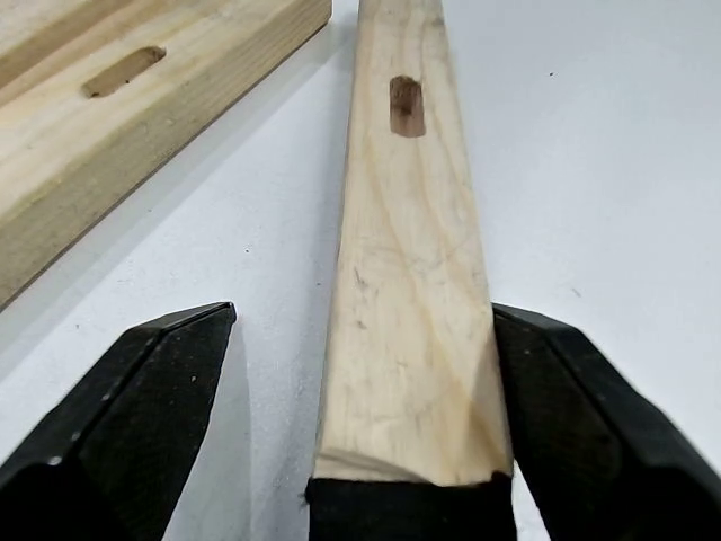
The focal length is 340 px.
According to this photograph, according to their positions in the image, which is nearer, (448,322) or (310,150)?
(448,322)

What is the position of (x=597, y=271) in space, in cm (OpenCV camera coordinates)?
(8.0, -0.7, 11.4)

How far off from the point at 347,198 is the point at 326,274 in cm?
2.6

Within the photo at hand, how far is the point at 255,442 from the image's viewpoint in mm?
84

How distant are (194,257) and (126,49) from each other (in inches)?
2.97

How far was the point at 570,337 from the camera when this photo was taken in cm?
6.7

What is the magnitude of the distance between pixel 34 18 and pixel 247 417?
0.156 metres

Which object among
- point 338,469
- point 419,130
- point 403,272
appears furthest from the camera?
point 419,130

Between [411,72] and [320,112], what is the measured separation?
0.039 metres

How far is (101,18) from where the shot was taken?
0.442 ft

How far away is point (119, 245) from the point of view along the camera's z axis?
106mm

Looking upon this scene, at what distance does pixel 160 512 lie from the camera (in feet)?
0.213

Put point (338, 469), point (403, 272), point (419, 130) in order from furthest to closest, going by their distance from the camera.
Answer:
point (419, 130) → point (403, 272) → point (338, 469)

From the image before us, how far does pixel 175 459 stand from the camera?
7.1 cm

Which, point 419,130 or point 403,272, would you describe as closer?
point 403,272

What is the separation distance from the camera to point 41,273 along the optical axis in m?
0.099

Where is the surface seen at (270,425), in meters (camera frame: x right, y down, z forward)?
(-0.021, 0.033, 0.085)

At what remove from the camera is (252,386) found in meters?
0.090

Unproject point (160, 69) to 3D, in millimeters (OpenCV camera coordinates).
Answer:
(-63, -71, 110)

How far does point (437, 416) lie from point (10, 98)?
0.170 m

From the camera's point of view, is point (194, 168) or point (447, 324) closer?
point (447, 324)

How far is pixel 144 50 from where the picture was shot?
0.115m
